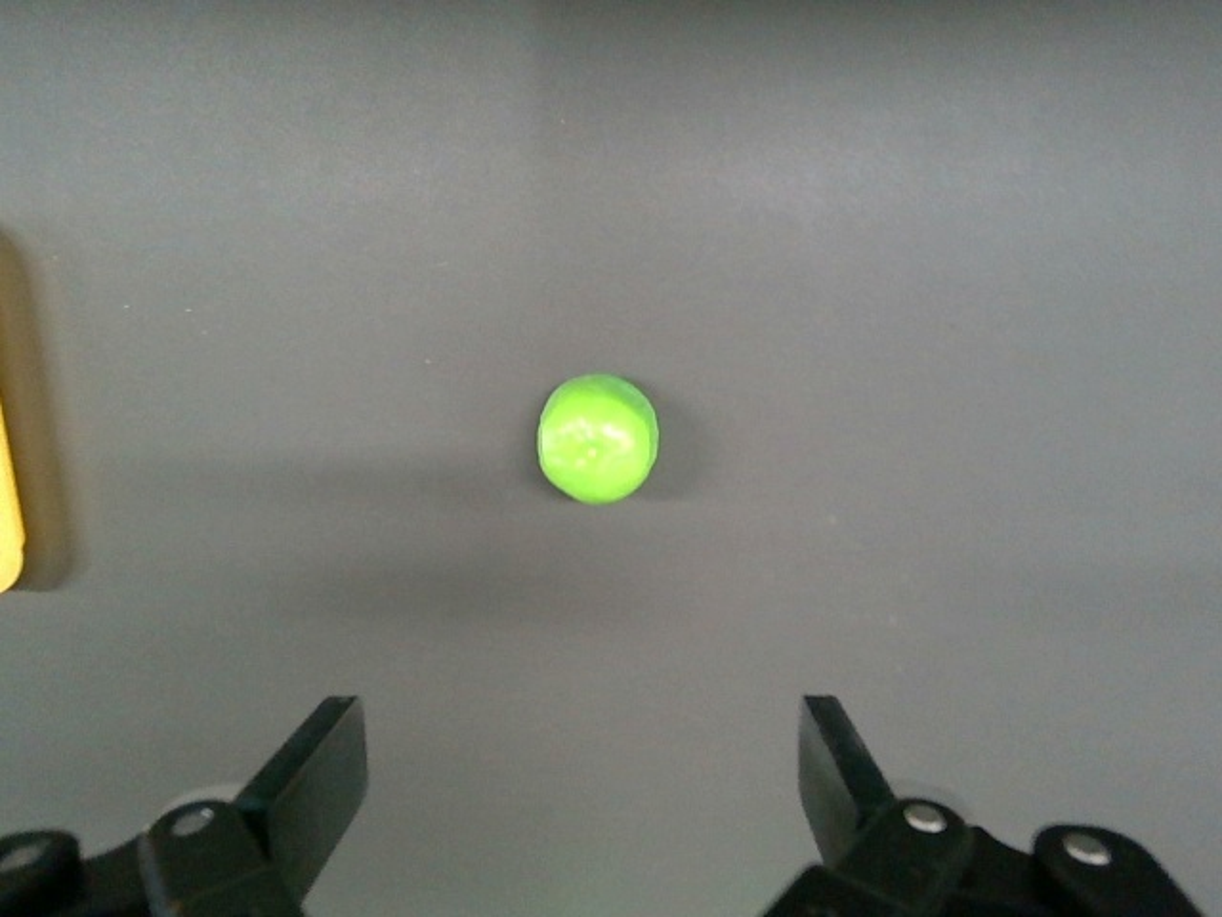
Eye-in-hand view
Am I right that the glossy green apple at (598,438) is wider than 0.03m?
Yes
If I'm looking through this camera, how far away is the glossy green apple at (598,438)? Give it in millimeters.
429
